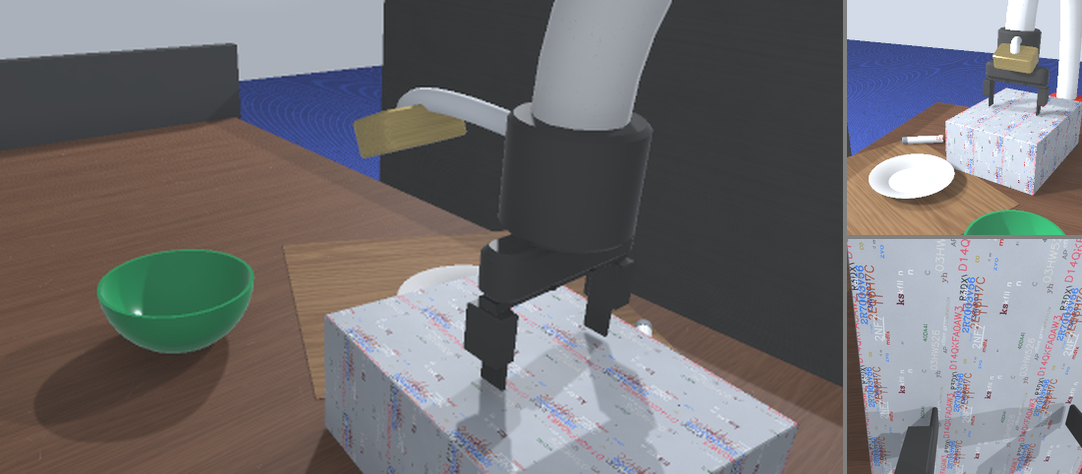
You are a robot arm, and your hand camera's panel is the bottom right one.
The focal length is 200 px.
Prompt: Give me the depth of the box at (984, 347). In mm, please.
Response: approx. 119 mm

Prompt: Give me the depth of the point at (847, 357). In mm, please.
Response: approx. 212 mm

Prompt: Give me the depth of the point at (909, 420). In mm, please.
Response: approx. 137 mm

